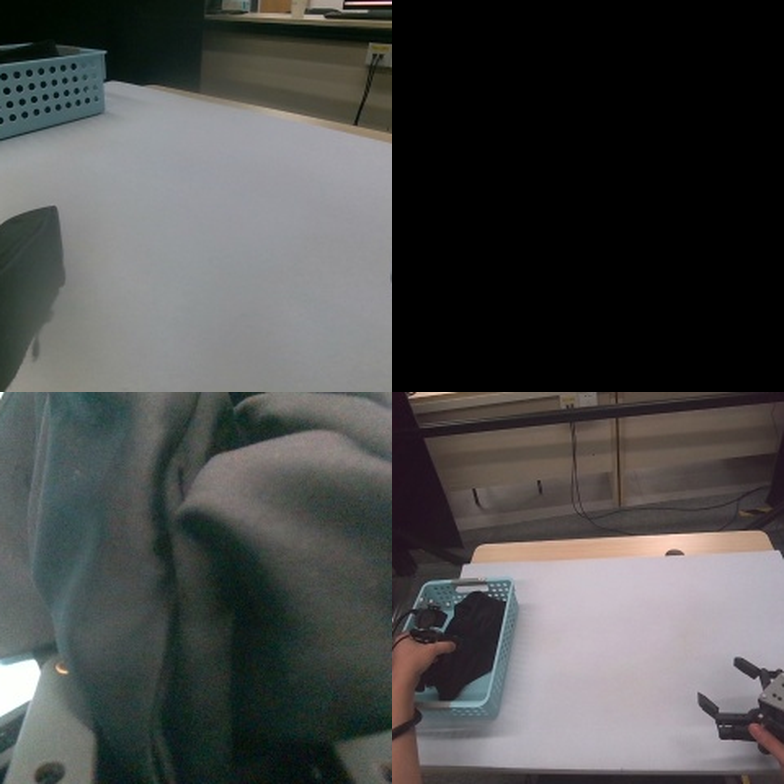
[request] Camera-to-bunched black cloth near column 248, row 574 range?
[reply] 60 millimeters
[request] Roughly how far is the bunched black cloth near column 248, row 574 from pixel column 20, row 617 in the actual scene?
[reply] 96 millimeters
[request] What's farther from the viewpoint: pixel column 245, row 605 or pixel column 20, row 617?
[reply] pixel column 20, row 617
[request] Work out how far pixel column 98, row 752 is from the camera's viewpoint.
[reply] 58 millimeters
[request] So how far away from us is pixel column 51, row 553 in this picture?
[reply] 70 millimeters
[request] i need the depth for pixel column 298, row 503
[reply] 59 millimeters
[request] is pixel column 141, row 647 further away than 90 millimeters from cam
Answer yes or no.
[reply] no
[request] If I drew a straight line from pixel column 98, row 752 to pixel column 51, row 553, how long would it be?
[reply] 40 millimeters
